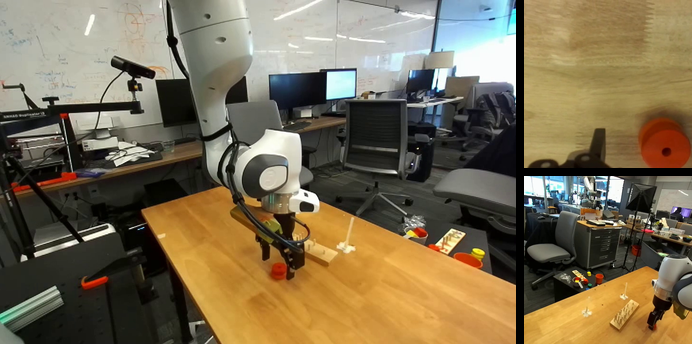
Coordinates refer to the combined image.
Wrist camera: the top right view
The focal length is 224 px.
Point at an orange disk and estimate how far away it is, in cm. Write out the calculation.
Pixel: (666, 161)
Edges: (642, 158), (683, 132)
Span in pixels = √((683 - 642)² + (158 - 132)²) = 49 px
Actual span ≈ 3.5 cm
Distance from the camera = focal length · actual span / span in pixels = 224 · 3.5 / 49 = 16.0 cm
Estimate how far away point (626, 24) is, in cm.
15.9
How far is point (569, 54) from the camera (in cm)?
16.4
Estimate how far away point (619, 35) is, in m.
0.161
